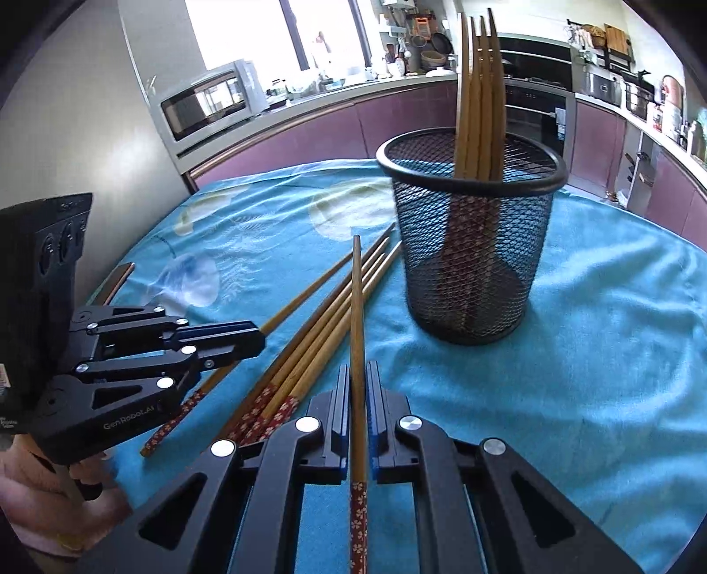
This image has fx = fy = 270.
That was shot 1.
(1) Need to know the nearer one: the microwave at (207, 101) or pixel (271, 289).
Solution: Pixel (271, 289)
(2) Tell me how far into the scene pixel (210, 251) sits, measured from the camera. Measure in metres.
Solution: 0.290 meters
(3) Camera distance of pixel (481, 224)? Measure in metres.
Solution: 0.092 meters
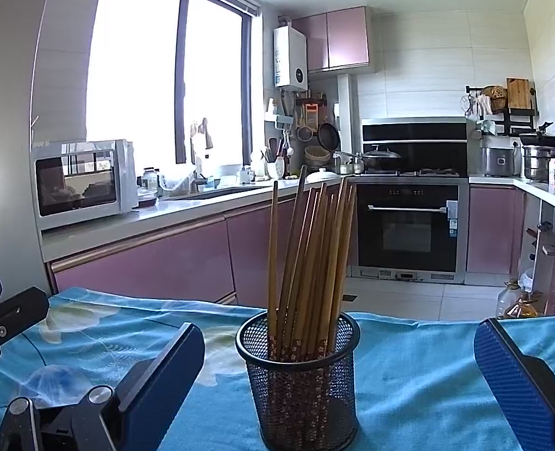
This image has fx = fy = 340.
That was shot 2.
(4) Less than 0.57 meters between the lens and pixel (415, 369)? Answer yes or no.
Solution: Yes
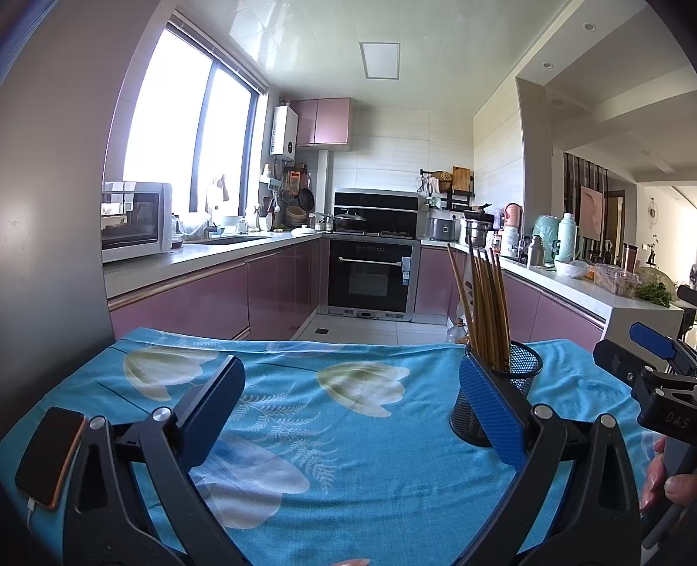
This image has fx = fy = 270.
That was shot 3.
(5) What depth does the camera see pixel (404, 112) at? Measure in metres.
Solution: 2.626 meters
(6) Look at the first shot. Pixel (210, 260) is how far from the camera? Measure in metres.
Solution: 0.278 meters
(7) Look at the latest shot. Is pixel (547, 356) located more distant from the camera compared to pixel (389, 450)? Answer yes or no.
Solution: Yes
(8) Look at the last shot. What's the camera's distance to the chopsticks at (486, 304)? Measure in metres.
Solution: 0.289 meters
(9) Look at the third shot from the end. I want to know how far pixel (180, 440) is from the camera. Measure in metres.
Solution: 0.139 meters
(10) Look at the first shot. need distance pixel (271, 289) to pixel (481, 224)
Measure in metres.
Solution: 0.173 meters
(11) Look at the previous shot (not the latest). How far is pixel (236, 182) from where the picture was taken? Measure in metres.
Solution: 2.247 meters
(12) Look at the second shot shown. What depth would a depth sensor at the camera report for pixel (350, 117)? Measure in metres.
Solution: 2.857 meters
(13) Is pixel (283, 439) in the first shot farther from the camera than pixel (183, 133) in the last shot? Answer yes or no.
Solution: No
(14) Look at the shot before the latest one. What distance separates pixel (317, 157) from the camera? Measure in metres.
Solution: 2.930 meters
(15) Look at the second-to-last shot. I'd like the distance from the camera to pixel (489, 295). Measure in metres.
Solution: 1.919 meters
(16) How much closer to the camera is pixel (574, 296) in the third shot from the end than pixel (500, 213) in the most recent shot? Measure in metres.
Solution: 1.661 meters
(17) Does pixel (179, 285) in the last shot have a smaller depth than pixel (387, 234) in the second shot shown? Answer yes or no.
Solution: Yes
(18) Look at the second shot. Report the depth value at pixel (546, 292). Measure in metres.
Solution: 1.273 meters
